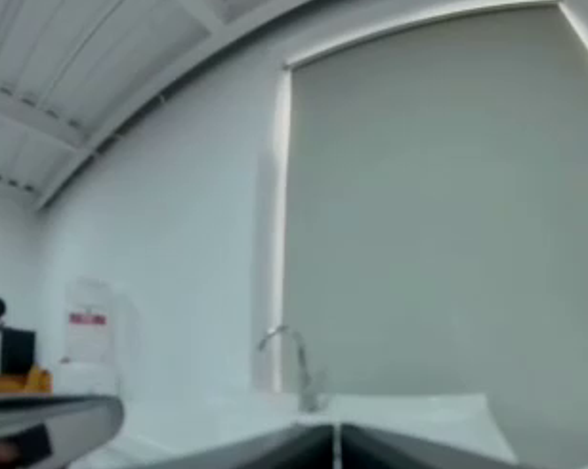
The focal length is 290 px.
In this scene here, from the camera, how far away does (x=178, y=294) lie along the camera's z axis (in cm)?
131.3

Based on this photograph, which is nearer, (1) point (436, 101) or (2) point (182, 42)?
(1) point (436, 101)

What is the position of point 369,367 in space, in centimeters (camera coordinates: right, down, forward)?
(26.2, 46.4, 91.3)

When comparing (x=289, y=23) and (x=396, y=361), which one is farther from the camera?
(x=289, y=23)

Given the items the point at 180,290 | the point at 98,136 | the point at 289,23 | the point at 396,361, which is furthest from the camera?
the point at 98,136

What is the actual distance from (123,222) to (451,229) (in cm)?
195.8

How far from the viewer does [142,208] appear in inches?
69.38

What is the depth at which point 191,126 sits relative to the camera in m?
1.723

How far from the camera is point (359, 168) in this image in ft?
3.941

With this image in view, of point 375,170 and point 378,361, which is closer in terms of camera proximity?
point 378,361

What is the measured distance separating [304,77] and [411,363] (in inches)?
61.72

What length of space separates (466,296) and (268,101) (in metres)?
1.274

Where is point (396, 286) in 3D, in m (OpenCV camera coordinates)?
(0.360, 0.179, 0.958)

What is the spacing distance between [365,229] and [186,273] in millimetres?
839

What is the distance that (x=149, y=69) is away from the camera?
6.732 feet

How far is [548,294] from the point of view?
26.65 inches

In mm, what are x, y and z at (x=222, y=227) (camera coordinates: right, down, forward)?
(-313, -33, 1271)

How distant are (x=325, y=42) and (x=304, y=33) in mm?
129

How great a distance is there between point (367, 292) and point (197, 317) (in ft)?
2.401

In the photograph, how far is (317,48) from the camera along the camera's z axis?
1563 millimetres

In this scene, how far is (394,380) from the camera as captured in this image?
2.798ft

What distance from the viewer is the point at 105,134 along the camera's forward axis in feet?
7.893

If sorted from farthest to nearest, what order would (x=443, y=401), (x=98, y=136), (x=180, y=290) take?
(x=98, y=136), (x=180, y=290), (x=443, y=401)
